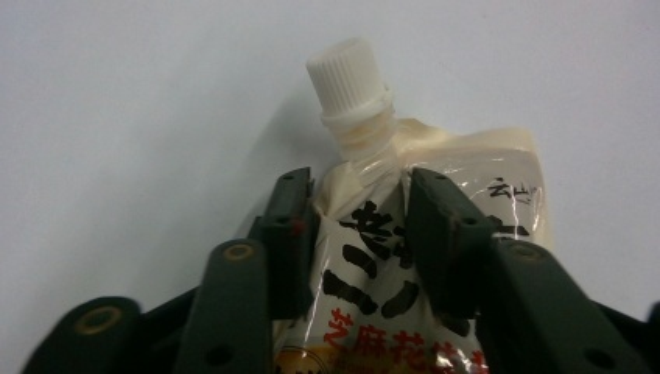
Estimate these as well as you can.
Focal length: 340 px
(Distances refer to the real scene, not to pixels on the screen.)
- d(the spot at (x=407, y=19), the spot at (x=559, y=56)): 6.1 centimeters
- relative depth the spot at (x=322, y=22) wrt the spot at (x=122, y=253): 2.5 centimeters
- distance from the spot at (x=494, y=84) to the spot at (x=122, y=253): 14.1 centimeters
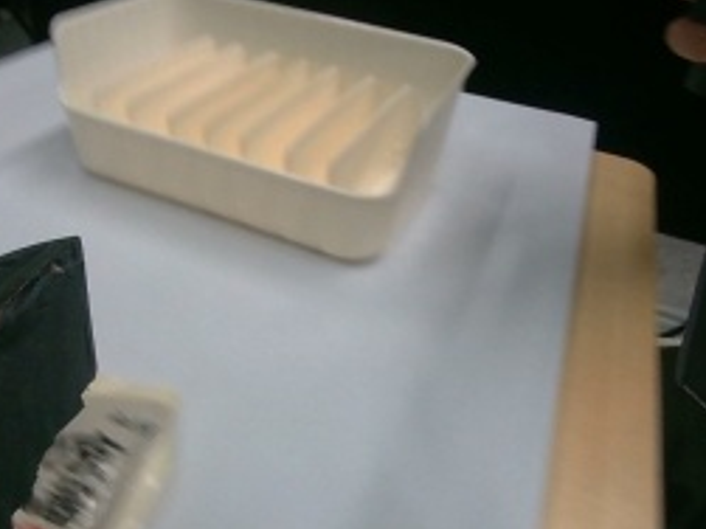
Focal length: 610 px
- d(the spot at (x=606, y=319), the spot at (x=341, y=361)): 15.0 centimeters
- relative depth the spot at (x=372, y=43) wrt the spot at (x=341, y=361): 11.0 centimeters
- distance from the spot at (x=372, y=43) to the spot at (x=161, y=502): 30.4 centimeters
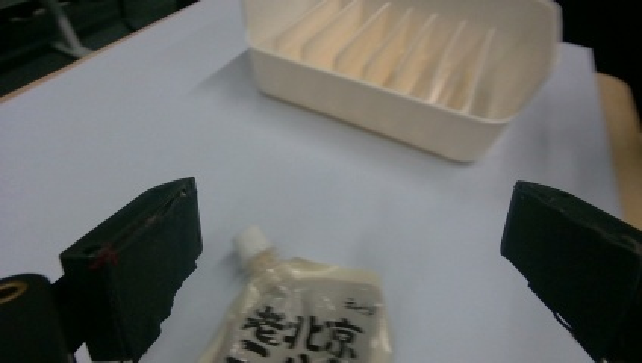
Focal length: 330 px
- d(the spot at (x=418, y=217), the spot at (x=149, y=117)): 23.8 centimeters
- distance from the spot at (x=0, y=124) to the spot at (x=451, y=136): 36.0 centimeters
